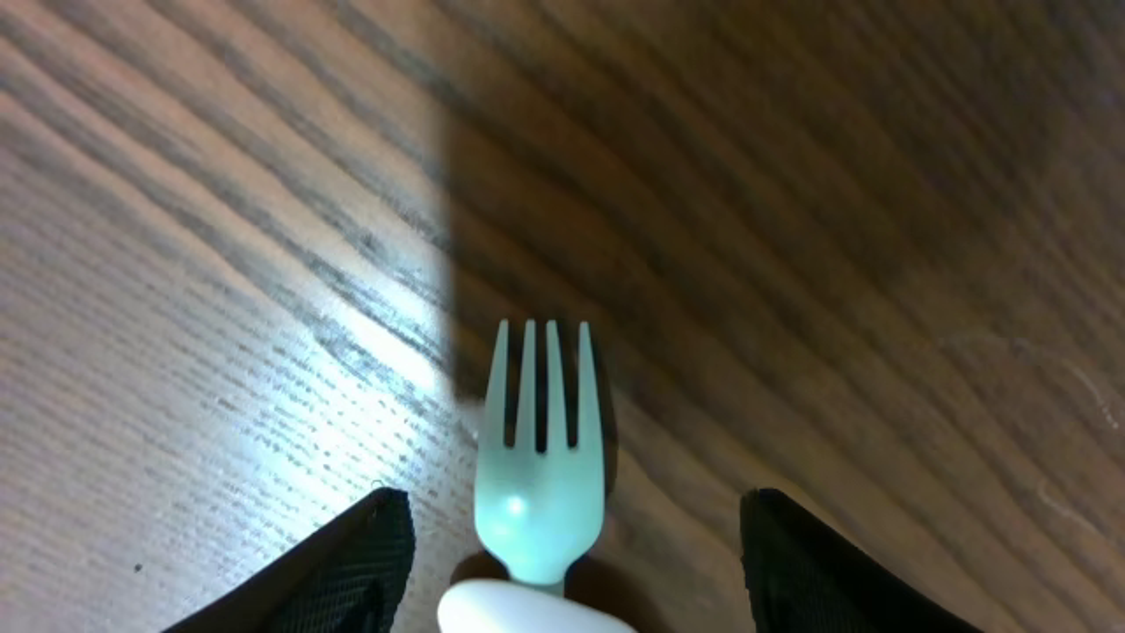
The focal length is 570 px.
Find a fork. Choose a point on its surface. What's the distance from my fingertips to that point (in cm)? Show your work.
Where the fingertips would meet: at (562, 520), depth ≈ 9.5 cm
Fork: at (540, 489), depth ≈ 11.2 cm
Ahead = object depth − fingertip depth = 11.2 − 9.5 = 1.7 cm
Right of the fingertips ≈ -0.4 cm
Down from the fingertips ≈ 0.0 cm
Total distance = √(ahead² + right² + down²) = √(1.7² + (-0.4)² + 0.0²) = 1.7 cm
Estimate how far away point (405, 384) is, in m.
0.116
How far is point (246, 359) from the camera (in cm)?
11.3
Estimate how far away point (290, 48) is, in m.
0.095
